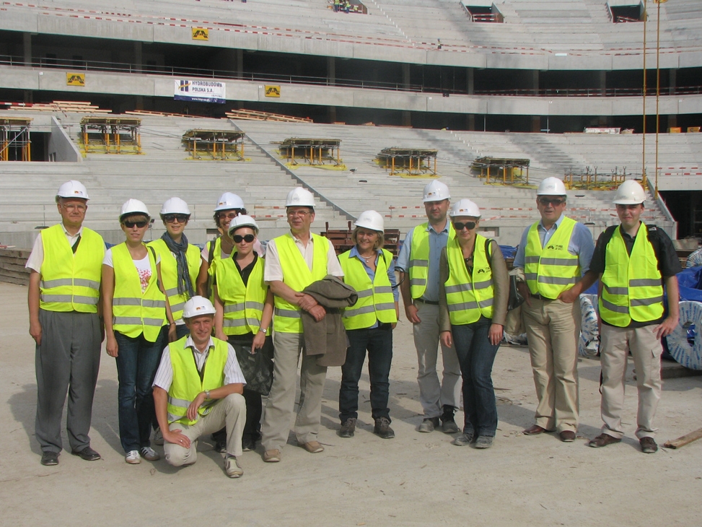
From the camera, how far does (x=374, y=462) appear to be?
189 inches

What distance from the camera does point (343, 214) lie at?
942 inches

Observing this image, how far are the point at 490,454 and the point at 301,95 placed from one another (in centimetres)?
3336

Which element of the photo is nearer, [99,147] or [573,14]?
[99,147]

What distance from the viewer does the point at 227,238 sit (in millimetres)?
5283

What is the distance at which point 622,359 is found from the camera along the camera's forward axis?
5.19 meters

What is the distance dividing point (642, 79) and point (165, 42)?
2879 centimetres

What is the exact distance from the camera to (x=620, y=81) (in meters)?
43.0

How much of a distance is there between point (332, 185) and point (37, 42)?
61.8 ft

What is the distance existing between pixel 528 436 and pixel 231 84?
32.2m

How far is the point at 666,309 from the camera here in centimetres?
515

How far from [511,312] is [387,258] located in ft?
3.61

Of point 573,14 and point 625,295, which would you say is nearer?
point 625,295

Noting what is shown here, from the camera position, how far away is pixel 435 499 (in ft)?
13.5

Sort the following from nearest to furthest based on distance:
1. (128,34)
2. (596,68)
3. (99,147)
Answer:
(99,147) → (128,34) → (596,68)

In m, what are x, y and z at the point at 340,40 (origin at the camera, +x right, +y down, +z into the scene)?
(-0.60, -12.35, 37.56)

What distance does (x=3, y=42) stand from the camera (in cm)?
3386

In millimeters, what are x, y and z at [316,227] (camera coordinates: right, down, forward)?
(-1167, -1228, 22809)

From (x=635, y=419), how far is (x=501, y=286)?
1.83 metres

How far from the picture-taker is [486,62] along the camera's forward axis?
3983 centimetres

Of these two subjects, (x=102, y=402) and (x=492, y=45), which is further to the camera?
(x=492, y=45)

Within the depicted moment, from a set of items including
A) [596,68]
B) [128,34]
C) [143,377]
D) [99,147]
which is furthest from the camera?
[596,68]

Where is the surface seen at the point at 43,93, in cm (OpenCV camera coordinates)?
(-1513, -836, 3327)
